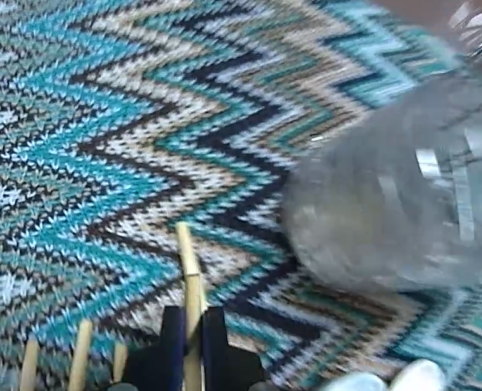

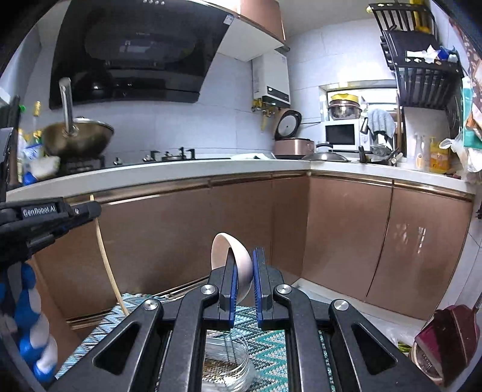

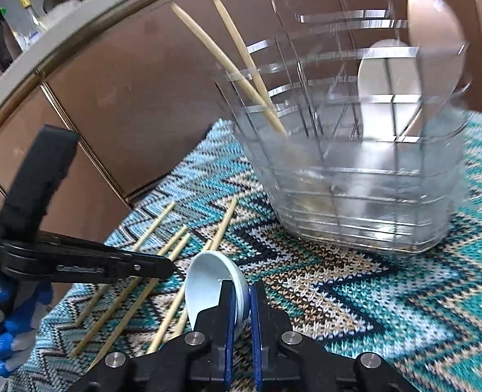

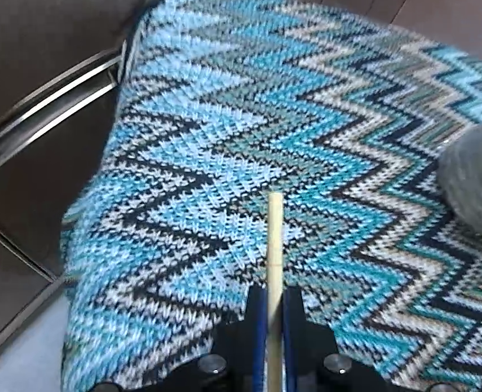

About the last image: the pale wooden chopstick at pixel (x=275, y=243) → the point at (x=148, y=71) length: 167 mm.
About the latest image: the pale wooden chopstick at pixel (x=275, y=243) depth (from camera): 125 mm.
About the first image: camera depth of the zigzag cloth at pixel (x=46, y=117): 162 mm.
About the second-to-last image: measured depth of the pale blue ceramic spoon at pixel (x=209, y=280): 133 mm.
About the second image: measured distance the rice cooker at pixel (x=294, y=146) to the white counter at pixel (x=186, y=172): 1019 mm.
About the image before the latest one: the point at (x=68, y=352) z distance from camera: 188 mm.
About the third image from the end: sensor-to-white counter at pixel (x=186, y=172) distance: 489 mm.
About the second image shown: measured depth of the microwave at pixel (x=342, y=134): 1209 mm.
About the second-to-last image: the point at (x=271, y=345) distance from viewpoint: 74 mm.
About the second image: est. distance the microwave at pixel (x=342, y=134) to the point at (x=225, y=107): 894 mm.
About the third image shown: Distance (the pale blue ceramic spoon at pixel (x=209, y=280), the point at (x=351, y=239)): 97 mm.
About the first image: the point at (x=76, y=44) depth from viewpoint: 180 mm.
